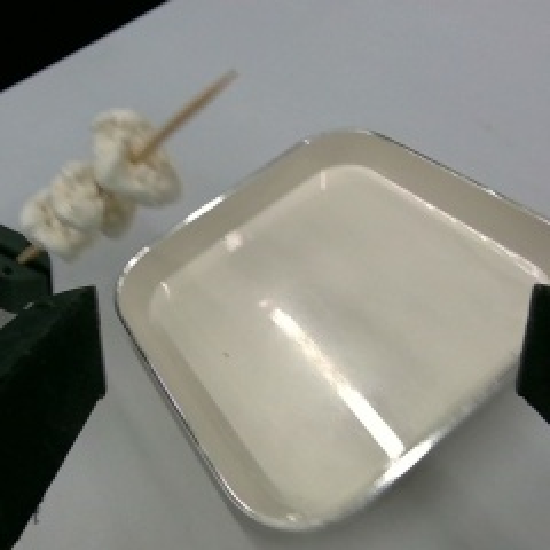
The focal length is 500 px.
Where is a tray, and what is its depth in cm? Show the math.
Position in the image: (324, 303)
Endpoints: (185, 427), (502, 197)
Apparent size = √((502 − 185)² + (427 − 197)²) = 392 px
Physical size ≈ 15.0 cm
Depth = focal length × physical size ÷ apparent size = 500 × 15.0 ÷ 392 = 19.1 cm
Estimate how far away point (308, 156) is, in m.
0.26
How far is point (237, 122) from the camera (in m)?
0.32
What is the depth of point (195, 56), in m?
0.40
